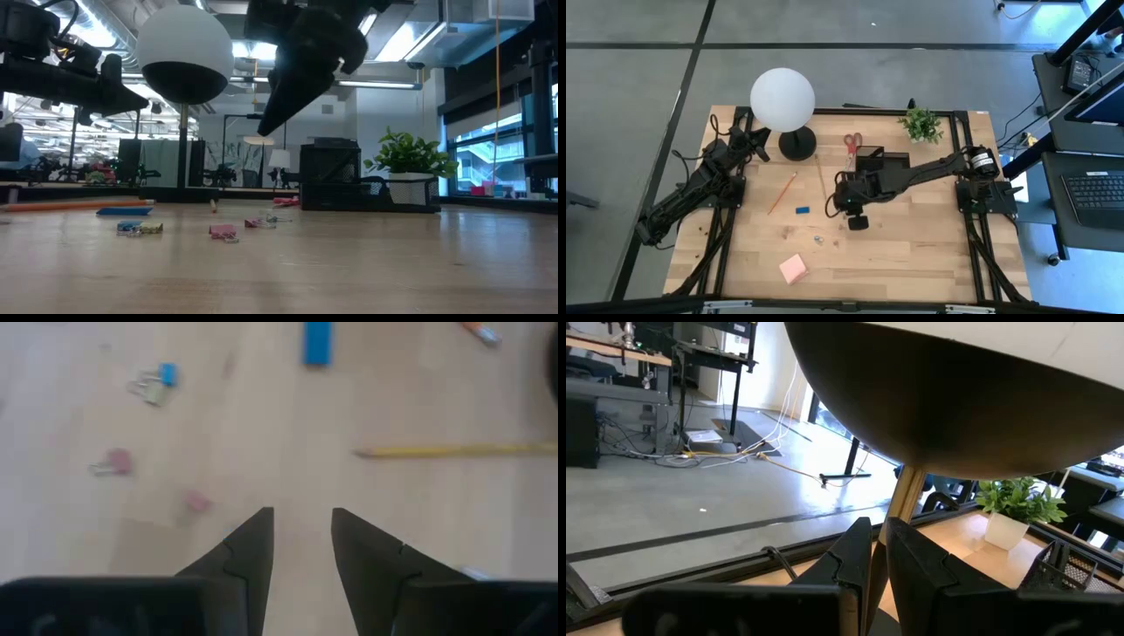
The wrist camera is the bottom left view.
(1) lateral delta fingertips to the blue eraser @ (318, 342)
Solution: right by 1.9 centimeters
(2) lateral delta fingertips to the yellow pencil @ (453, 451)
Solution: right by 12.1 centimeters
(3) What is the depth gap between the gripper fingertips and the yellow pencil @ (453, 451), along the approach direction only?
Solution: around 10.9 centimeters
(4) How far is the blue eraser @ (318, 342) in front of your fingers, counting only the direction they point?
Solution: around 13.6 centimeters
